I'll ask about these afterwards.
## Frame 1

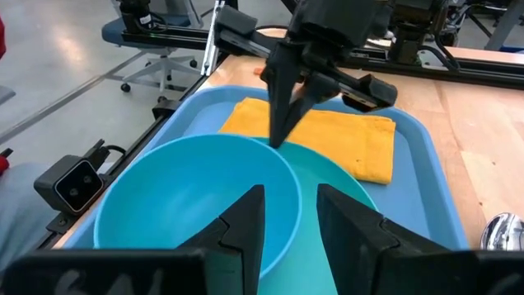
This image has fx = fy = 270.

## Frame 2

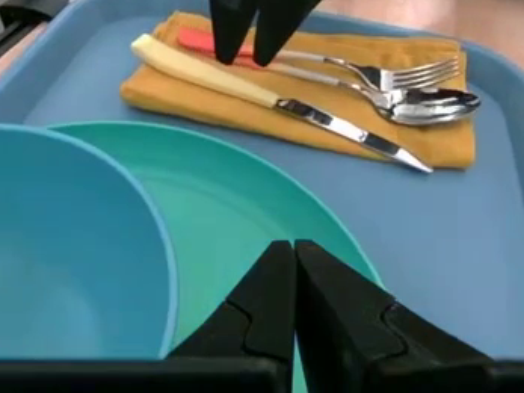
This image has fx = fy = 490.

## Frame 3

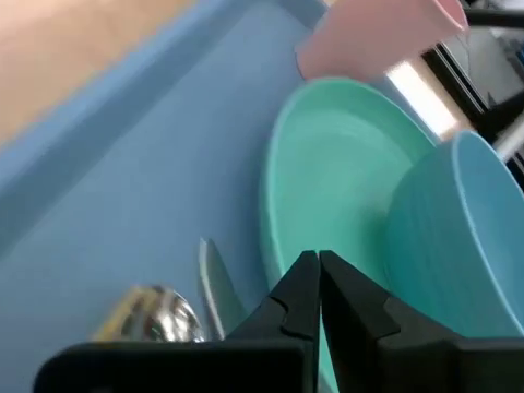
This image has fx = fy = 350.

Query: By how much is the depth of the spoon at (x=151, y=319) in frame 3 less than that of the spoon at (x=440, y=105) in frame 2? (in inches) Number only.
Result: 7.8
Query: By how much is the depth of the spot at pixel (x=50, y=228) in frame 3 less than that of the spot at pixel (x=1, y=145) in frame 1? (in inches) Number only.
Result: 59.5
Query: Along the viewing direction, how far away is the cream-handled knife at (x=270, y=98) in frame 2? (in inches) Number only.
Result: 12.6
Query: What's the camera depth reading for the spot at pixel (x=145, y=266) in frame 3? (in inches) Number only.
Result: 5.7
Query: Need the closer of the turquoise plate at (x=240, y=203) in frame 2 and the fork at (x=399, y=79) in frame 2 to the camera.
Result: turquoise plate
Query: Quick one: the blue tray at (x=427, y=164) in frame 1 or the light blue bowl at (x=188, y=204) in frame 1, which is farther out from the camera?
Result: blue tray
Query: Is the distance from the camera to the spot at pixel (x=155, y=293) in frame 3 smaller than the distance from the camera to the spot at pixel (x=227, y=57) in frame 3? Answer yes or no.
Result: yes
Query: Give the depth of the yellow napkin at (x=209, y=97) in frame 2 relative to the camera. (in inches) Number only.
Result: 12.6
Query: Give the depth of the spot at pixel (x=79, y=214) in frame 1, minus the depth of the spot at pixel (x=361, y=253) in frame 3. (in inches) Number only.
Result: 2.2
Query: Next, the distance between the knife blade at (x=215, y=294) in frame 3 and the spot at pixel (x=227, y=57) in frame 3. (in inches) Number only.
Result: 6.0
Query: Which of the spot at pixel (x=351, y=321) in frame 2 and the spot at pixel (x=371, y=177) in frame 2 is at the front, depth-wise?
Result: spot at pixel (x=351, y=321) in frame 2
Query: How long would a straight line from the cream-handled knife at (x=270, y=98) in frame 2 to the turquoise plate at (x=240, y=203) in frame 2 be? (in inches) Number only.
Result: 3.7
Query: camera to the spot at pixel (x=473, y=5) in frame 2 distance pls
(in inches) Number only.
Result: 18.7
